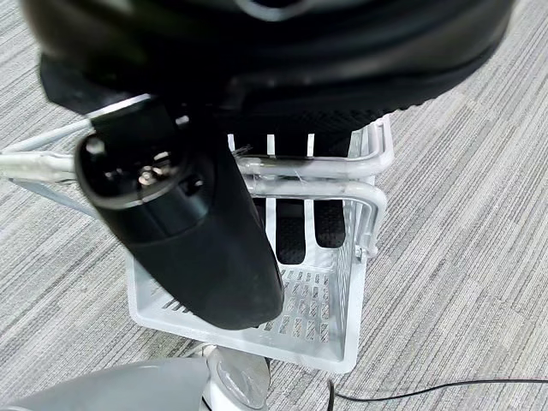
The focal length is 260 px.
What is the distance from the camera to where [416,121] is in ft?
2.609

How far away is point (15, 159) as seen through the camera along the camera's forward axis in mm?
157

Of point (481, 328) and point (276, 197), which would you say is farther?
point (481, 328)

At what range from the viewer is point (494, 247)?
65.3 cm

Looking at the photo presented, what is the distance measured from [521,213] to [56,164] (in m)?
0.949

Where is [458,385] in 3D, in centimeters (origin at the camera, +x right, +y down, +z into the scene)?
(40.1, 37.0, 55.2)

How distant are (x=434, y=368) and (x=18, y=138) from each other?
4.343 feet

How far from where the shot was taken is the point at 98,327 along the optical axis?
61.1 cm

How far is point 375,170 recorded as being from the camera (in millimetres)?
118

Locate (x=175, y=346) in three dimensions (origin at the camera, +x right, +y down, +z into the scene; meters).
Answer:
(-0.225, 0.304, 0.594)

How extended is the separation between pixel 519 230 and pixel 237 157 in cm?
86.3

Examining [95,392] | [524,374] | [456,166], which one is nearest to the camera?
[95,392]

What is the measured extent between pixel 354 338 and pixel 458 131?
78.5 cm

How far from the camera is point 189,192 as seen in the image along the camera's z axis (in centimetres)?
6.0

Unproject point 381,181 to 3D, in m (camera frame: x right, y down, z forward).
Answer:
(0.304, -0.091, 0.723)

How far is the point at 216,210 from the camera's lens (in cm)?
6.6

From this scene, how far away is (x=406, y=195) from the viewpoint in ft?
2.319

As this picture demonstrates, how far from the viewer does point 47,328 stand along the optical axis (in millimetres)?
611

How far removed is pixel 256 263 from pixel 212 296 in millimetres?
17

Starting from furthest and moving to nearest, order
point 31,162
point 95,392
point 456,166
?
point 456,166
point 95,392
point 31,162

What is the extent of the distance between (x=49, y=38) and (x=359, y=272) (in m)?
0.245

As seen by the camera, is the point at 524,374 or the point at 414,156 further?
the point at 414,156

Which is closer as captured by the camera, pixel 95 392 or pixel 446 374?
pixel 95 392
